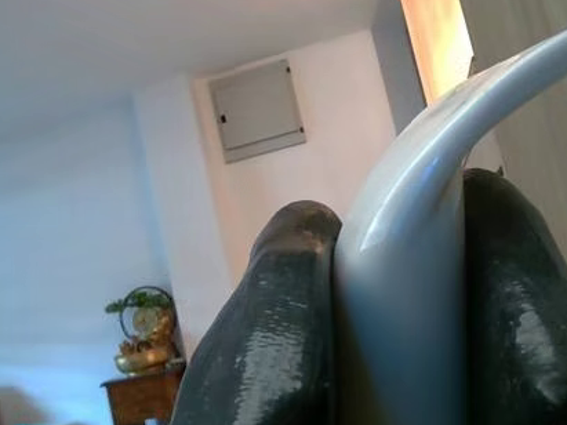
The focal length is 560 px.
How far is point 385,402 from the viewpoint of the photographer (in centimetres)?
7.2

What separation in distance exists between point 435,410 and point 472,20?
0.802m

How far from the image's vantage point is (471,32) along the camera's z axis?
2.539ft

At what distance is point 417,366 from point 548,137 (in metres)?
0.752

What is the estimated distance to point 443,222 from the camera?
70 millimetres

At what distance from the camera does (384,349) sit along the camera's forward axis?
0.229ft

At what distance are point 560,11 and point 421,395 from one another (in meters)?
0.810

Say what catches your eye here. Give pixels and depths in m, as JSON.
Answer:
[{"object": "curved white grip", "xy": [433, 178], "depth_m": 0.069}]

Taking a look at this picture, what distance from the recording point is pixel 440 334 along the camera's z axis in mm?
70

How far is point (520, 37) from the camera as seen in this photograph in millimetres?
751

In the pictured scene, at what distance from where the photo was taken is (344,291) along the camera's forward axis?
0.232 ft

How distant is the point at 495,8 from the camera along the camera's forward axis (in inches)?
30.00

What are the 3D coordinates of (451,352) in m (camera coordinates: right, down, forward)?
(0.022, 0.018, 0.070)

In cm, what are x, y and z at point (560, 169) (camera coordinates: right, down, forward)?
(37.0, -5.8, 72.0)
